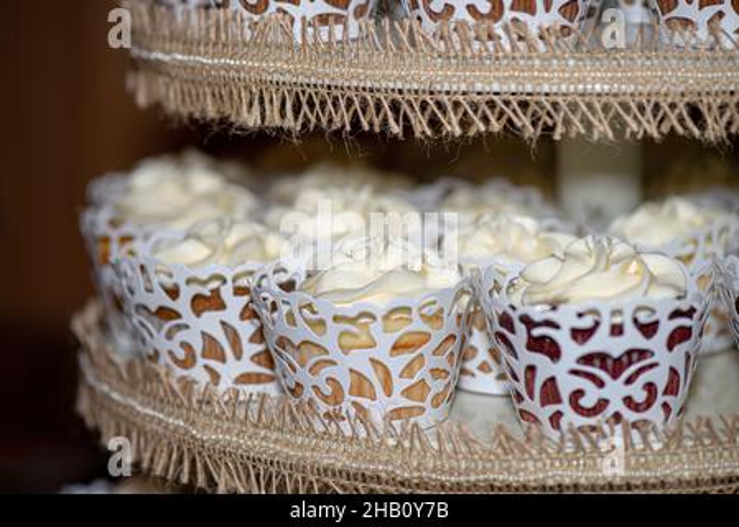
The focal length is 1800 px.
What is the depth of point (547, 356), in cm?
64.7
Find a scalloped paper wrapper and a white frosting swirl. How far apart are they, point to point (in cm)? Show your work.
Scalloped paper wrapper: pixel (596, 358), depth ≈ 64.0 cm
White frosting swirl: pixel (599, 275), depth ≈ 65.0 cm
Offset in the image plane ≈ 2.9 cm
Depth offset = 65.0 - 64.0 = 1.0 cm
Total distance = √(offset in the image plane² + depth offset²) = √(2.9² + 1.0²) = 3.1 cm
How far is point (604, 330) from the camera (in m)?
0.634
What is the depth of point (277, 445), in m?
0.668
